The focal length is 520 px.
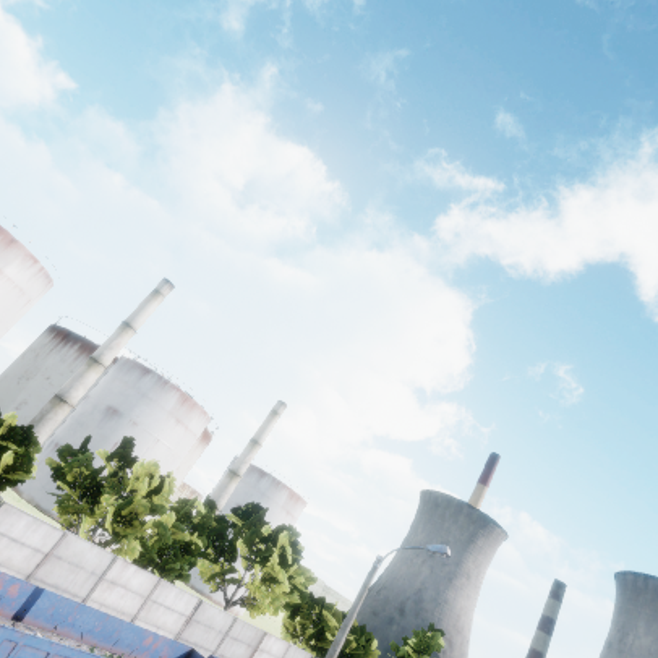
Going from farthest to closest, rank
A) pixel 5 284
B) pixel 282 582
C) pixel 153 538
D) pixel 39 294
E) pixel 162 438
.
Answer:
pixel 162 438
pixel 39 294
pixel 5 284
pixel 282 582
pixel 153 538

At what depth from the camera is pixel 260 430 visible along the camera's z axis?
7025cm

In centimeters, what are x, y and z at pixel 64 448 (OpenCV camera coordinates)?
(-1254, 571, 2502)

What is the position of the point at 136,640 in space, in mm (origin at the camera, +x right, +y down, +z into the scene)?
(-7501, 12269, 20484)

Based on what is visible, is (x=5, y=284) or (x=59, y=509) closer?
(x=59, y=509)

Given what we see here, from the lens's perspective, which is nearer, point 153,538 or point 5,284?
point 153,538

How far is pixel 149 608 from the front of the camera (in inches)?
944

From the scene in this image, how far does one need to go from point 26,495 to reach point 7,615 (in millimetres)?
41454

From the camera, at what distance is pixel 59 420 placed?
166 feet

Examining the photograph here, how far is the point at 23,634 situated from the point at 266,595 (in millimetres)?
22646

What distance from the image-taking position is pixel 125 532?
75.6 ft

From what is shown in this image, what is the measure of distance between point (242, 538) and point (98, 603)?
14.6 m

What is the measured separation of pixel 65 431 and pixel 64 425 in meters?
1.68

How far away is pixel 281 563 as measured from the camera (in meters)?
34.6

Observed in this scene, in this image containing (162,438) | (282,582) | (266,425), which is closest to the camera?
(282,582)

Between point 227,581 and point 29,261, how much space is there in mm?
31437

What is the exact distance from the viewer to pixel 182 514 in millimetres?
30902

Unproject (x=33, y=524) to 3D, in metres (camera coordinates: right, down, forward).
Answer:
(-10.88, 7.25, 19.46)

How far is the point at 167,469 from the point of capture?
5926 cm

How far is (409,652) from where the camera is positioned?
152ft

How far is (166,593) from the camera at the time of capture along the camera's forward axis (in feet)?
80.6

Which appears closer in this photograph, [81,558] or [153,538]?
[81,558]

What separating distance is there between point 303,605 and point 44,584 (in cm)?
2217
